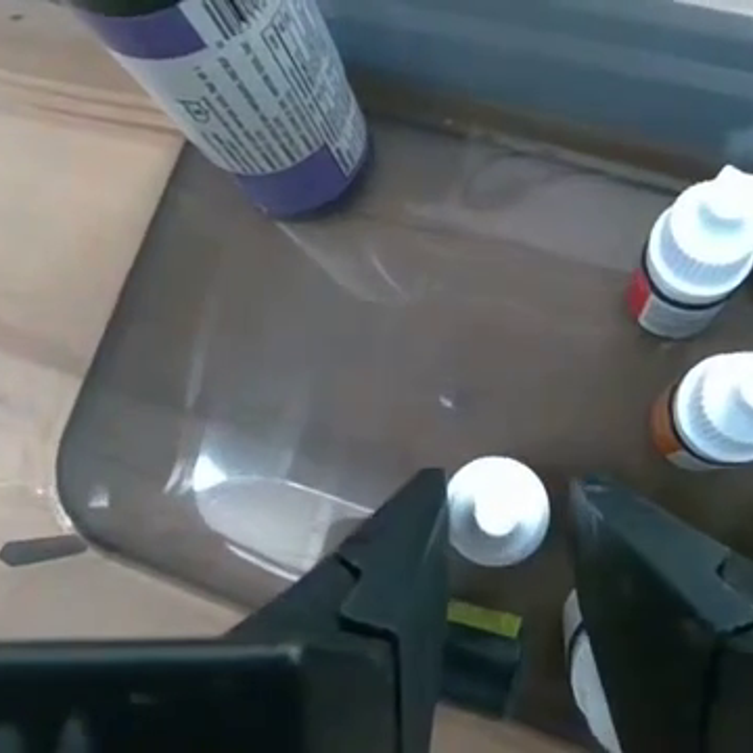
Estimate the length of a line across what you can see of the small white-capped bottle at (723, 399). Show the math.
Real span ≈ 1.7 cm
Opposite edges: (717, 357), (733, 464)
Span in the image = √((733 − 717)² + (464 − 357)²) = 108 px
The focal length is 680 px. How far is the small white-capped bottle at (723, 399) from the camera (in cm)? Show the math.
Distance from the camera = focal length × real span ÷ span in the image = 680 × 1.7 ÷ 108 = 10.7 cm
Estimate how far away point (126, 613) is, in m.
0.154
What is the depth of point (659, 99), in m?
0.144
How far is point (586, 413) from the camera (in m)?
0.147
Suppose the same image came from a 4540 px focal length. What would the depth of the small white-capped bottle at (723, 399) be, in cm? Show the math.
Distance from the camera = focal length × real span ÷ span in the image = 4540 × 1.7 ÷ 108 = 71.5 cm
